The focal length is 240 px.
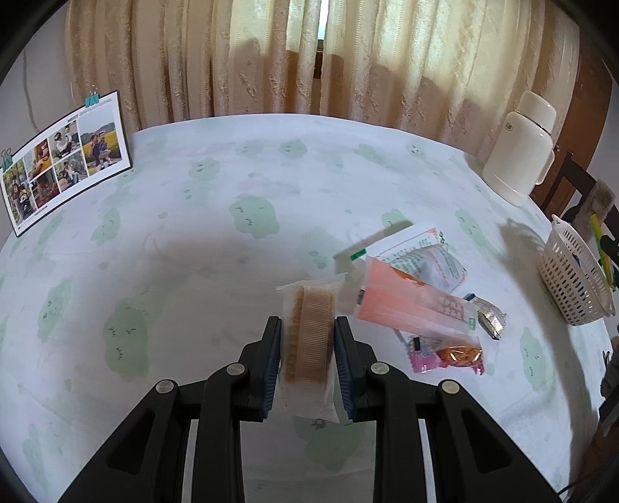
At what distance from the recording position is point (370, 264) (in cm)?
16.2

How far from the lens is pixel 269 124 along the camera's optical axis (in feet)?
1.142

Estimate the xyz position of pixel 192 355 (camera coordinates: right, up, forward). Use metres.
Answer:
(-0.077, -0.062, 0.137)

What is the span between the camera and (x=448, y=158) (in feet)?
1.325

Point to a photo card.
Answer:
[62, 162]

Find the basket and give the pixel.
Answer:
(573, 278)

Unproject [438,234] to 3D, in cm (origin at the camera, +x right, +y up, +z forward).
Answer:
(12.4, 2.7, 20.2)

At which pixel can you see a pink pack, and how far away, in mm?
[410, 301], 155 mm

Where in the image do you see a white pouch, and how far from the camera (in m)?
[422,260], 0.180 m

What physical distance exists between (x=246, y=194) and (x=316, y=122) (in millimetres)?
213

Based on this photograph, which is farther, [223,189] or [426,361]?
[223,189]

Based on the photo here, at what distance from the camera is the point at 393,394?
0.059 metres

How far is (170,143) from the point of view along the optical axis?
12.90 inches

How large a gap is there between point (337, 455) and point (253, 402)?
0.090 meters

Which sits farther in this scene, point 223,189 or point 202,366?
point 223,189

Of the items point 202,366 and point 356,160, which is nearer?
point 202,366

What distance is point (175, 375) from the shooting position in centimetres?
12.5

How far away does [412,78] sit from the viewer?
1.916 ft

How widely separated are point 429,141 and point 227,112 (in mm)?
659

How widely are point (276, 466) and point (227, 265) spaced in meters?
0.152

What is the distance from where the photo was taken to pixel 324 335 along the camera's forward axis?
0.365ft

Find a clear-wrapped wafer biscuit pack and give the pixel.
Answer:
[309,336]

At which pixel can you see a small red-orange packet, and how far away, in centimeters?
(448,356), 13.8 centimeters
